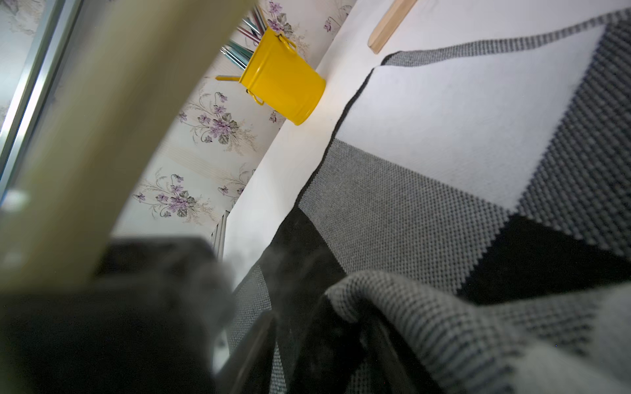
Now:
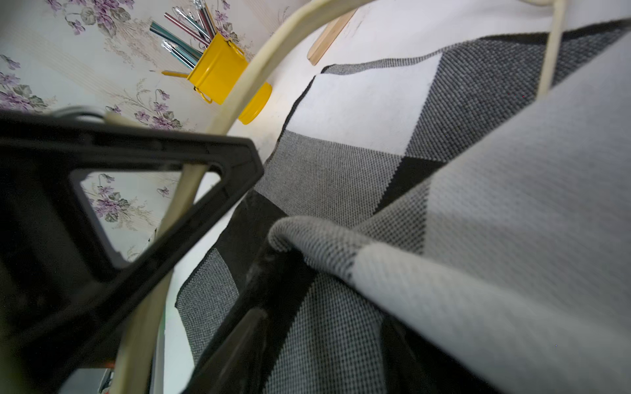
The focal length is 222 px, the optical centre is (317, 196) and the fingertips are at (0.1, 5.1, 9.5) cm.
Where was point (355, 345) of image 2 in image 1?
out of view
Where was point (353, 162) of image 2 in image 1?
[421, 200]
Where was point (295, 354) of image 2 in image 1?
out of view
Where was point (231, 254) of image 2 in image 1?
[270, 283]
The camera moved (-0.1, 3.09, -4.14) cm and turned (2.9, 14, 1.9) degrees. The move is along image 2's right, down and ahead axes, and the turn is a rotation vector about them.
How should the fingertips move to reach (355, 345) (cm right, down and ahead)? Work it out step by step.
In image 1: out of view, so can't triangulate
Depth by eye ≈ 9.6 cm
Right of the camera ≈ 1.7 cm
Down from the camera ≈ 6.0 cm
From the fingertips = (right, down, depth) - fingertips = (1.7, 6.0, 9.6) - (0.1, 5.1, 9.5) = (1.6, 0.9, 0.1) cm
Between the fingers? yes
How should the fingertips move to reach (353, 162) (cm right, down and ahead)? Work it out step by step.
In image 1: (421, 200)
Lens distortion: small
With the camera's turn undone = (421, 200) rotated by (-2.9, -14, -1.9) degrees = (361, 208)
Parallax in y = 208 - 162 = 46 px
Pixels from centre = 208 - 196 = 12 px
Depth = (focal length × move down - pixels from centre × move ahead) / parallax = (222 × 3.09 - 12 × (-4.14)) / 46 = (685.98 - (-49.68)) / 46 = 735.66 / 46 = 16.0 cm
Right of the camera ≈ 2.6 cm
Down from the camera ≈ -2.3 cm
From the fingertips = (right, down, depth) - fingertips = (2.6, -2.3, 16.0) - (0.1, 5.1, 9.5) = (2.5, -7.4, 6.5) cm
Between the fingers? no
